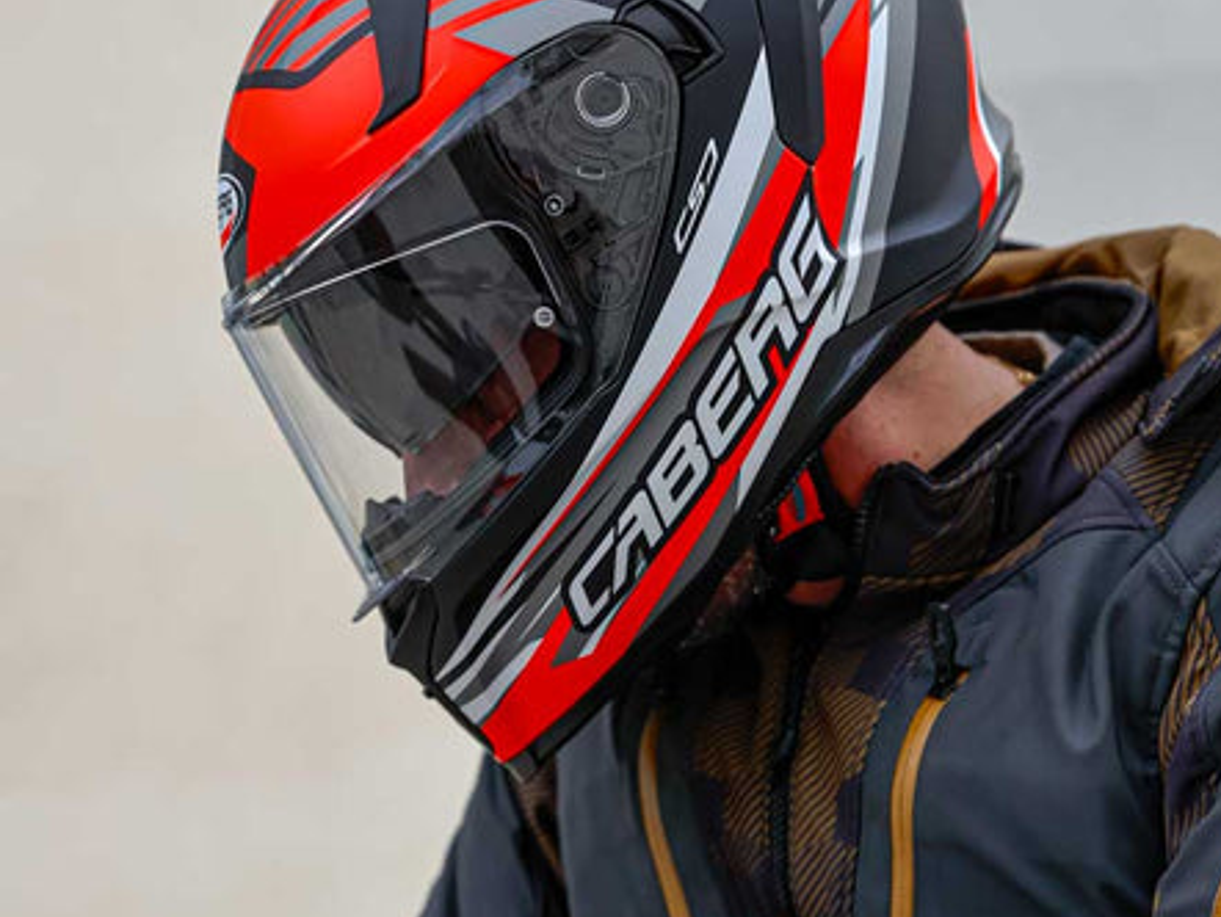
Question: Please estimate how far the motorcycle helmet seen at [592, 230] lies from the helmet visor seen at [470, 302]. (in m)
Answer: 0.052

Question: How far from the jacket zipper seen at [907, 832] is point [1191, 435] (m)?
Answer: 0.180

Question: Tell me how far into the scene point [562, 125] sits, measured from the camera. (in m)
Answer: 1.077

